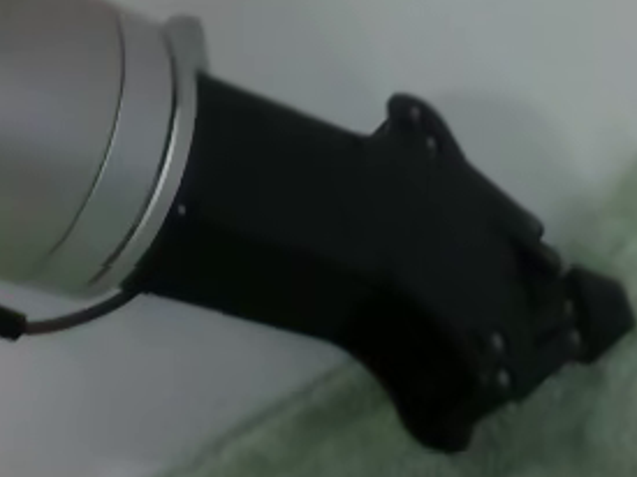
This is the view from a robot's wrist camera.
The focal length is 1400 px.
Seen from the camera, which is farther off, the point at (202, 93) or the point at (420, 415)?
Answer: I think the point at (420, 415).
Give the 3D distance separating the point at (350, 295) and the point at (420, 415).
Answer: My estimate is 0.04 m.
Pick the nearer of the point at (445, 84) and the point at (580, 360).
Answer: That's the point at (580, 360).
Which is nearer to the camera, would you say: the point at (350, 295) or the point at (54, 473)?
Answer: the point at (350, 295)
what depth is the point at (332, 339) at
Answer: 0.32 m.
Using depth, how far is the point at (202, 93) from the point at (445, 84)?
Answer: It comes to 0.16 m.
